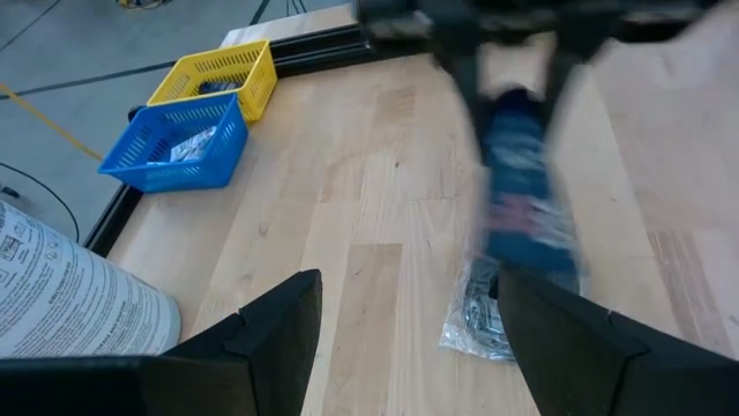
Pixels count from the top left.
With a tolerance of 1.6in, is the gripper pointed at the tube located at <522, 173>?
no
